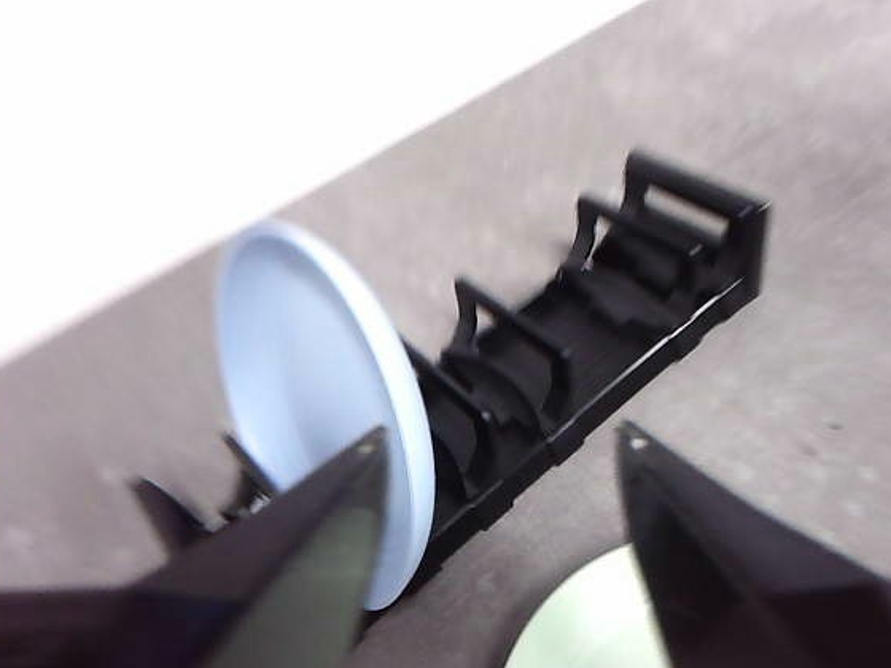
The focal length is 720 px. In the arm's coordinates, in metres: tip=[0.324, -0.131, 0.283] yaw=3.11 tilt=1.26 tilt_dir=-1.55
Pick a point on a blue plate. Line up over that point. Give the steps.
Blue plate: at (309, 379)
Spot straight below the gripper: below the picture
Error right in the picture ~ -0.139 m
Error up in the picture ~ 0.202 m
Picture right, in the arm's axes = (cos(yaw), sin(yaw)) = (cos(3.11), sin(3.11)) = (-1.000, 0.032)
Picture up, in the arm's axes = (-sin(yaw), cos(yaw)) = (-0.032, -1.000)
Move = error right * picture right + error up * picture up = -0.139 * (-1.000, 0.032) + 0.202 * (-0.032, -1.000) = (0.133, -0.206) m
New position = tip + move = (0.324, -0.131) + (0.133, -0.206) = (0.457, -0.337) m
Distance to move = sqrt(0.133**2 + (-0.206)**2) = 0.245 m
Lined up already (within 0.02 m)? 0.245 >= 0.02, so no
